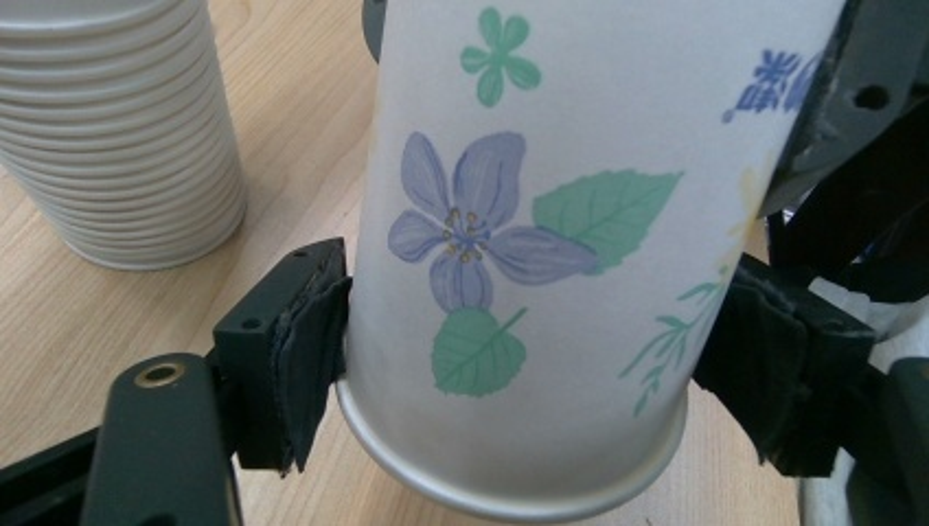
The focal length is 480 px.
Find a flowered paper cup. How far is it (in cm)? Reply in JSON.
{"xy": [586, 119], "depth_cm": 5.5}
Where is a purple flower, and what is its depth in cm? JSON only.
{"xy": [456, 222], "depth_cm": 6.4}
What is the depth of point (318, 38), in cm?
29.6
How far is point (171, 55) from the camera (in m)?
0.135
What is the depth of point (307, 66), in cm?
27.8
